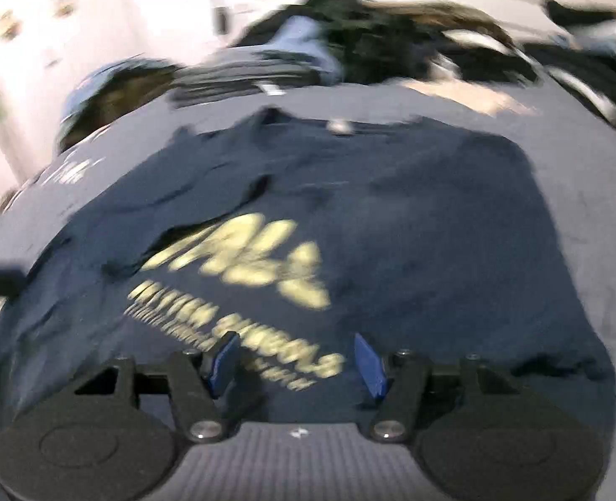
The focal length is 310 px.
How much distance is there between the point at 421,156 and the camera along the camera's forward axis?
0.242 m

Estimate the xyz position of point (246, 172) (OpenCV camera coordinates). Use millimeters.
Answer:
(-58, -75, 287)

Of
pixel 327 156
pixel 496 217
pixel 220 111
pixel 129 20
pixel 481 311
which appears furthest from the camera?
pixel 129 20

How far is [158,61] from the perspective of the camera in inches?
41.33

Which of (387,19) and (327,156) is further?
(387,19)

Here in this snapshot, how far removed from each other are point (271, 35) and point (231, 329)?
4.121 ft

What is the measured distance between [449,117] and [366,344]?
386mm

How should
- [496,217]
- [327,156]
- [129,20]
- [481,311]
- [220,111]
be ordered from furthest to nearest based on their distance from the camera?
[129,20], [220,111], [327,156], [496,217], [481,311]

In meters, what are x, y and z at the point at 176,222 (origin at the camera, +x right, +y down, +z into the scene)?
(-0.112, -0.024, 0.249)

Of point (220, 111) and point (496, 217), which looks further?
point (220, 111)

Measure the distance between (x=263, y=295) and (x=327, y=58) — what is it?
536mm

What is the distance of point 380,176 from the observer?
0.253 metres

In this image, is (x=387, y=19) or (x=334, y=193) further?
(x=387, y=19)

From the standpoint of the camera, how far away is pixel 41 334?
0.174m

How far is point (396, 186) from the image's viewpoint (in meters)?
0.236

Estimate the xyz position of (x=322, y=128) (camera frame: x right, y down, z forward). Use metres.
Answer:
(0.018, -0.145, 0.352)

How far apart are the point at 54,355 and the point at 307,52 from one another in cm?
62.3

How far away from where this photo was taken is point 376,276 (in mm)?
180

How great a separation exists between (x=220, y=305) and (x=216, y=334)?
0.070ft

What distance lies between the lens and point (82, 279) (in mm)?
216

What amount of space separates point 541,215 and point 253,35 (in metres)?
1.409

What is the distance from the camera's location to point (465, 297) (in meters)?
0.155

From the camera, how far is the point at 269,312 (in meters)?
0.177
